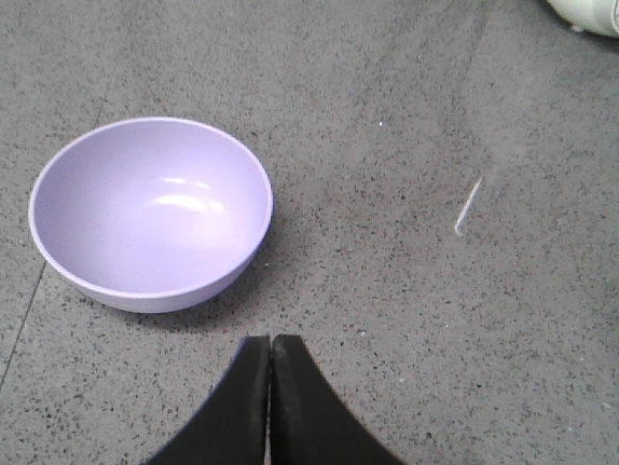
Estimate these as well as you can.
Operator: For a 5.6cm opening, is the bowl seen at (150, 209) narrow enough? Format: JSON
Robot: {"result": false}
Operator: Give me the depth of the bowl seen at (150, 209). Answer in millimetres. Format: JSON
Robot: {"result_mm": 349}
